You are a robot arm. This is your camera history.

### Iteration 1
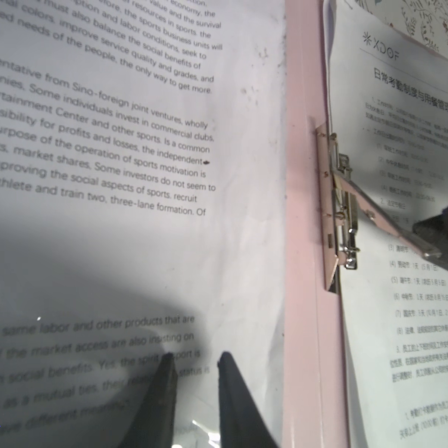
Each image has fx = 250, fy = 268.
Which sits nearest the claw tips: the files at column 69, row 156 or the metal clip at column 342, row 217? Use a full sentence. Checking the files at column 69, row 156 against the metal clip at column 342, row 217, the one nearer my gripper is the files.

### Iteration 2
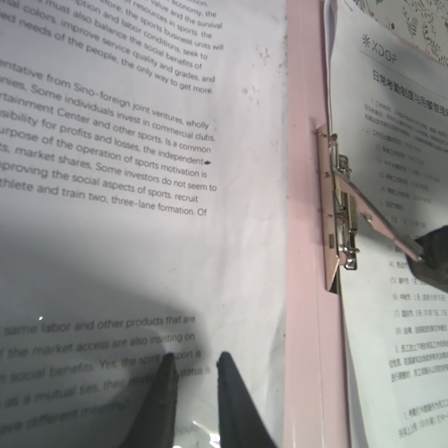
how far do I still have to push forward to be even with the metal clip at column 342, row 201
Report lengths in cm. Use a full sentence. The forward distance from the fingertips along the gripper's axis to the metal clip at column 342, row 201 is 7.4 cm.
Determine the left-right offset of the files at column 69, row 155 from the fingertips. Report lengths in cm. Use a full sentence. The left-right offset of the files at column 69, row 155 with respect to the end effector is 4.5 cm left.

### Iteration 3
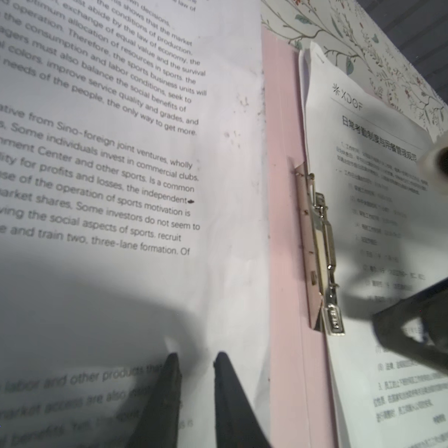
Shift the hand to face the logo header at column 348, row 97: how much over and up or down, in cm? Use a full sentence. Getting the TCP in line with the logo header at column 348, row 97 takes 14.4 cm right and 8.2 cm up.
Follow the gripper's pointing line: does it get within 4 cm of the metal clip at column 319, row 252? no
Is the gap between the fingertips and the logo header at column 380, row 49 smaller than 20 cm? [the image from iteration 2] no
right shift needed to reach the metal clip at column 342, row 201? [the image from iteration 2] yes
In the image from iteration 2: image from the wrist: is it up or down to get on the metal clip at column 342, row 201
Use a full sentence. Aiming the end effector at the metal clip at column 342, row 201 requires, in the camera image, a move up.
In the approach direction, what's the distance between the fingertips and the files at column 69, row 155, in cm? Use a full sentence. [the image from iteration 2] The forward distance from the fingertips along the gripper's axis to the files at column 69, row 155 is 3.2 cm.
